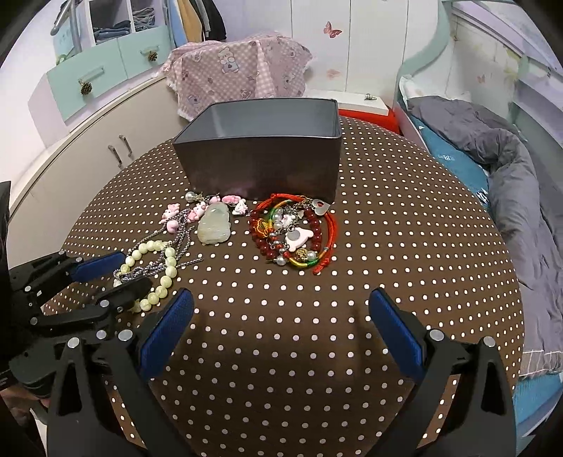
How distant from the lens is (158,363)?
6.3 cm

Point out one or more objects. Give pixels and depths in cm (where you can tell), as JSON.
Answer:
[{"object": "dark red bead bracelet", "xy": [313, 220]}, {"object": "pale jade pendant", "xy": [213, 225], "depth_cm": 17.8}]

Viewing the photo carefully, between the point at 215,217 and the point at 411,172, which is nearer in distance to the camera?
the point at 215,217

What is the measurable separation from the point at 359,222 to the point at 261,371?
0.141m

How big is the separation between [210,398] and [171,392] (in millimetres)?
29

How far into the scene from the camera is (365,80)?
3.975ft

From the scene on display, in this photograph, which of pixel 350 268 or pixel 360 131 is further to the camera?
pixel 360 131

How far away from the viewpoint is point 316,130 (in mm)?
217

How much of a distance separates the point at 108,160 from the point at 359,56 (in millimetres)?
1593

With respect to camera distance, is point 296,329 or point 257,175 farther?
point 257,175

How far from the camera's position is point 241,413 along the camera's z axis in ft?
0.313

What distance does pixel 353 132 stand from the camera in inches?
10.92

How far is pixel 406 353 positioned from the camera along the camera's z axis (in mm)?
63

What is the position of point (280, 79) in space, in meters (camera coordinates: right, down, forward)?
(-0.002, -0.774, 0.933)

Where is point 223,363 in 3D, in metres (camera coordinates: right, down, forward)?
(-0.037, 0.086, 0.117)

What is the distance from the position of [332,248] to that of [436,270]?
0.308 feet

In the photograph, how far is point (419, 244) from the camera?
0.528ft

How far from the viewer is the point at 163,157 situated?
280 millimetres
